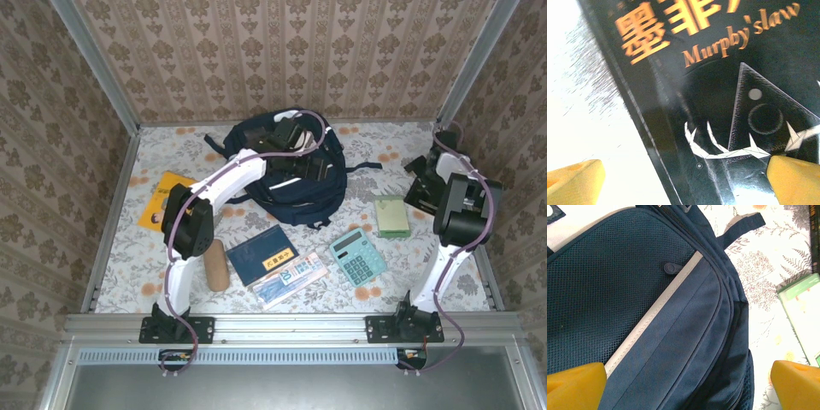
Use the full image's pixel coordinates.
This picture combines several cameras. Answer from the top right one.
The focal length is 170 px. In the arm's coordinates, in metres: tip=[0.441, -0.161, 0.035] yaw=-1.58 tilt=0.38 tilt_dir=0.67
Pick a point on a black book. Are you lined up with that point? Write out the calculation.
Black book: pixel (718, 107)
Where the gripper would land: (692, 152)
Offset right in the image ~ 0.016 m
Offset up in the image ~ 0.031 m
Image right, in the arm's axes = (cos(yaw), sin(yaw)) = (cos(-1.58), sin(-1.58)) = (-0.009, -1.000)
Image up, in the arm's axes = (-sin(yaw), cos(yaw)) = (1.000, -0.009)
Move = offset right * image right + offset up * image up = 0.016 * (-0.009, -1.000) + 0.031 * (1.000, -0.009) = (0.031, -0.016) m
Goal = tip + move = (0.441, -0.161) + (0.031, -0.016) = (0.472, -0.177) m
Length of the move = sqrt(0.031**2 + (-0.016)**2) = 0.035 m
Lined up (within 0.02 m)? 0.035 >= 0.02, so no
